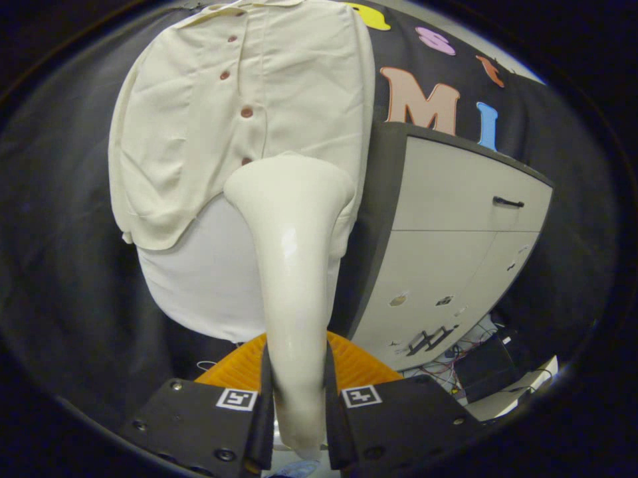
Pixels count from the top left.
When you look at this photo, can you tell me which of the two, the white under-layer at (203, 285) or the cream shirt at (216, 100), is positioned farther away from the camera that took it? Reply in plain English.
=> The white under-layer, I'd say.
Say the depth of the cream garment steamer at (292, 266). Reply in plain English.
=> 11.2 cm or so.
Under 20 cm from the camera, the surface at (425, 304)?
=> no
